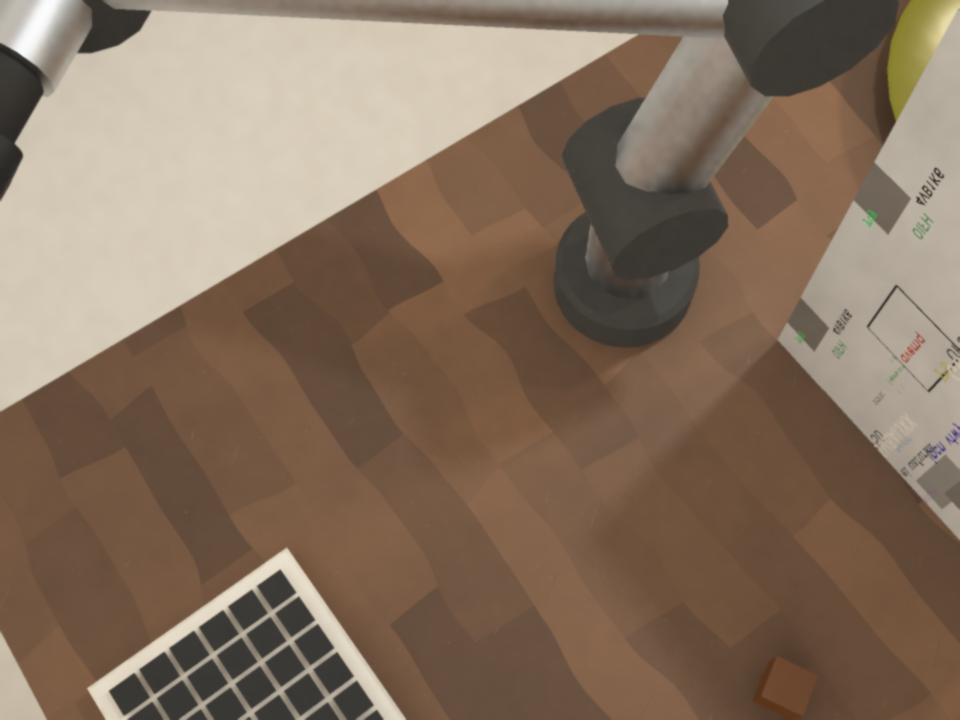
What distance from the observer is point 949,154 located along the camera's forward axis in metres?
0.498

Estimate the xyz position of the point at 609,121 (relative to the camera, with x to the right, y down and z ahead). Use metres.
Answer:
(0.068, -0.125, 0.622)

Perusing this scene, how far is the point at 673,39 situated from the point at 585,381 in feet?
0.867

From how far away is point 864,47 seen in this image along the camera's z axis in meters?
0.512

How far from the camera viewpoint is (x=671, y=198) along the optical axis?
1.973ft

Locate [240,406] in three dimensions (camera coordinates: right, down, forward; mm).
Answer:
(-146, 28, 722)

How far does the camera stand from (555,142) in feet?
2.596

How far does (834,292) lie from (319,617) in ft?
1.096

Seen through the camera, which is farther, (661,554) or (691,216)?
(661,554)

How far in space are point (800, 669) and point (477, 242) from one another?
0.324 meters

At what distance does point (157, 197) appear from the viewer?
64.93 inches

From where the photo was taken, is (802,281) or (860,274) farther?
(802,281)

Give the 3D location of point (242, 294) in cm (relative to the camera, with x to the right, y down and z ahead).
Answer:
(-15.0, -4.1, 75.1)

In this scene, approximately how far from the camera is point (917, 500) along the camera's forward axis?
27.30 inches

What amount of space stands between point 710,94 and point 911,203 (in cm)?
10.4

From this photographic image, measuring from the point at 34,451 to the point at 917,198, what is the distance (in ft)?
1.686

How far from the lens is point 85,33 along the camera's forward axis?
608mm

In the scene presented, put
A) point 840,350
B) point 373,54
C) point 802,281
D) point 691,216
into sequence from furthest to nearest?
point 373,54 → point 802,281 → point 840,350 → point 691,216

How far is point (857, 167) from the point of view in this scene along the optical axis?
78.1 centimetres

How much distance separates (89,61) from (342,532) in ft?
4.194

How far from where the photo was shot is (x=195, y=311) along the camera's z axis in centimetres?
74.7

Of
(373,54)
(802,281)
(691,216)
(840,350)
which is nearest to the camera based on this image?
(691,216)
